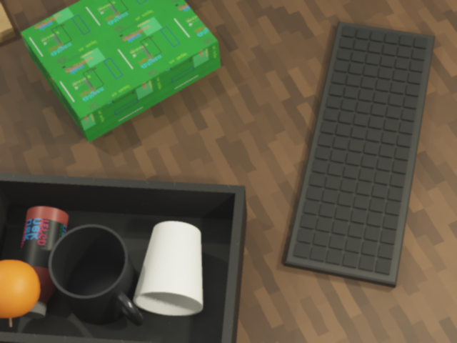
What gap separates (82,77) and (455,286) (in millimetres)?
519

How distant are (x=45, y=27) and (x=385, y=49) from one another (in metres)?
0.445

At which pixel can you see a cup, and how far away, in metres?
[171,271], 0.959 metres

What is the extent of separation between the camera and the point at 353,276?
39.95 inches

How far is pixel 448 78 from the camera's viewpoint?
3.772 feet

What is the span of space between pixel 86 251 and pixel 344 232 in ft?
0.990

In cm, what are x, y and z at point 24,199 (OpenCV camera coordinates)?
(-24.6, 3.4, 106.7)

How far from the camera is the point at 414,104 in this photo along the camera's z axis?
111.4cm

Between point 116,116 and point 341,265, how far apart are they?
34.3 centimetres

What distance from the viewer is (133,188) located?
101.4cm

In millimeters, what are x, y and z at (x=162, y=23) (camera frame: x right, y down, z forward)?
(-86, -192, 1145)

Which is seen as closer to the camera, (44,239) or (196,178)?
(44,239)

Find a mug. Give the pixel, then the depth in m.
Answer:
(94,271), 1.039 m

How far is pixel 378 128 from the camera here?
1.102 metres

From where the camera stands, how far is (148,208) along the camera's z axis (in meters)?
1.058

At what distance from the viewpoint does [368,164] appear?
1076 mm

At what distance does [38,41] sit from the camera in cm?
114.1

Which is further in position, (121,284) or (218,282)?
(218,282)
